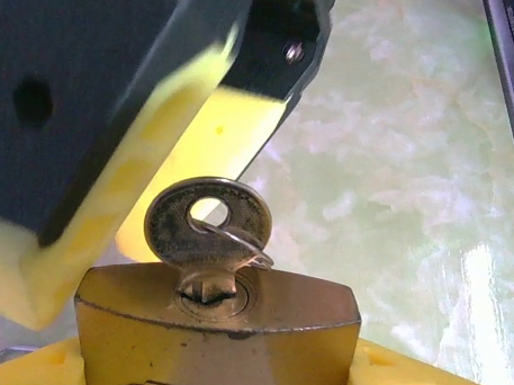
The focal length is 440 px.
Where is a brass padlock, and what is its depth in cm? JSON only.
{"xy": [219, 357], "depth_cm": 7.1}
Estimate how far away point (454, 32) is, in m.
0.334
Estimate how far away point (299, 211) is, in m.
0.293
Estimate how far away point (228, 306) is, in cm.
7.3
